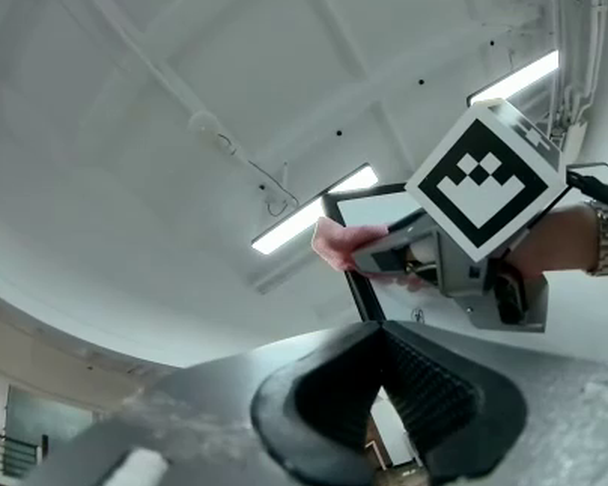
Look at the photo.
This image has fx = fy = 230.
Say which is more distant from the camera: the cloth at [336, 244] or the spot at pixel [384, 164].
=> spot at pixel [384, 164]
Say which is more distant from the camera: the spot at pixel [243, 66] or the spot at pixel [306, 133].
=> spot at pixel [306, 133]
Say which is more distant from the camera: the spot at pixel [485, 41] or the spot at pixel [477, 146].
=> spot at pixel [485, 41]
